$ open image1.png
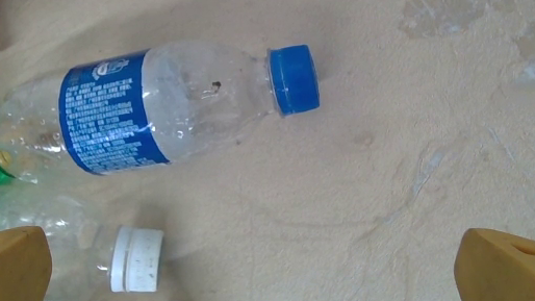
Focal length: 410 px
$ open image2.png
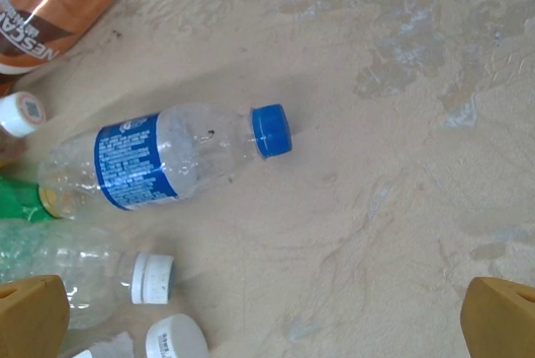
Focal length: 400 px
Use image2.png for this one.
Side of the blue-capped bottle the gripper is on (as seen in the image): right
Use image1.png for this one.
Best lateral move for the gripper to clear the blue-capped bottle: right.
